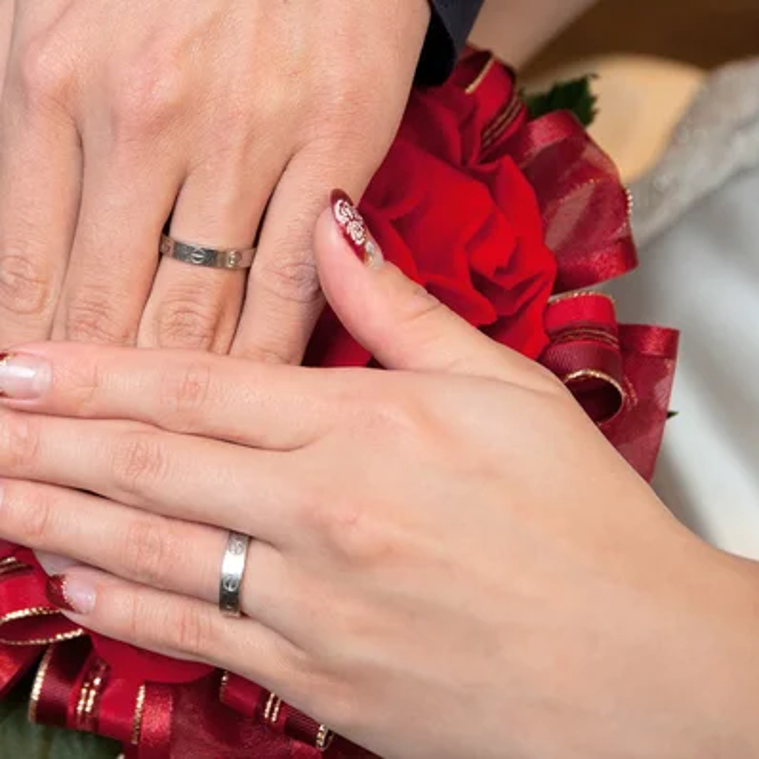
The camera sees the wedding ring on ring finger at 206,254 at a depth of 34.0 centimetres.
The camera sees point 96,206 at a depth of 34.3 centimetres.
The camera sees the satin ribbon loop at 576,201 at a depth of 37.4 centimetres.
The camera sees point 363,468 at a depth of 31.6 centimetres.
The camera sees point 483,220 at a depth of 34.7 centimetres.
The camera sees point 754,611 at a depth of 31.0 centimetres.
